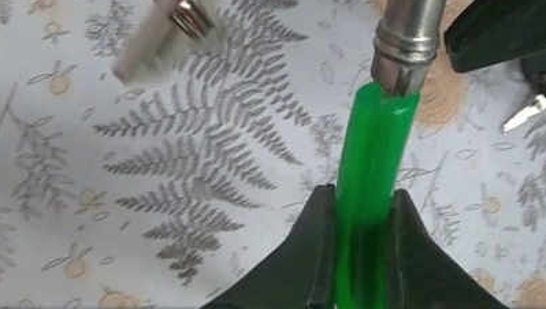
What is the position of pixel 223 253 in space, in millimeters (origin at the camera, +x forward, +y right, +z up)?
(310, -23, -50)

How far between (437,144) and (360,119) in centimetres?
23.0

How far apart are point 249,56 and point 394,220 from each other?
211mm

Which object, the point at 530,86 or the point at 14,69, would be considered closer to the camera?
the point at 14,69

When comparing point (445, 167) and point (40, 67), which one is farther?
point (445, 167)

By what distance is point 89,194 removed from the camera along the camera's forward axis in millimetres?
304

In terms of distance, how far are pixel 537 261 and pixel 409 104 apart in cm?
27.1

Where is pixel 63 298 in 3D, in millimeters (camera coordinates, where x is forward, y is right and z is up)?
(302, -97, -68)

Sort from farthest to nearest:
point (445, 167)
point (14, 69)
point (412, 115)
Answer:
point (445, 167)
point (14, 69)
point (412, 115)

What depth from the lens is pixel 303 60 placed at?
1.030ft

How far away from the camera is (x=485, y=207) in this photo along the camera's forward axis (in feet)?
1.07

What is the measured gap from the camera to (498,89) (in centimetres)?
32.5

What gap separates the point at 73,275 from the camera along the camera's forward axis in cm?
30.3

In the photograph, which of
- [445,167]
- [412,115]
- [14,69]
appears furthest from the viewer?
[445,167]

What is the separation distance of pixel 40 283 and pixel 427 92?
21.7cm

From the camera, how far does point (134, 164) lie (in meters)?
0.31

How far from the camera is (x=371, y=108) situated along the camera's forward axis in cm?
10.3

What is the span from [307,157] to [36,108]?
133mm

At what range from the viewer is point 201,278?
0.31 metres

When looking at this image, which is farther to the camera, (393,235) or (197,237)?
(197,237)

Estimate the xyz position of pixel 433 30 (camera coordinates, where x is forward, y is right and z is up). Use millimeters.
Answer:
(93, 26, 20)

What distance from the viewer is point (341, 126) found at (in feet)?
1.04

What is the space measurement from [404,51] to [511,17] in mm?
20
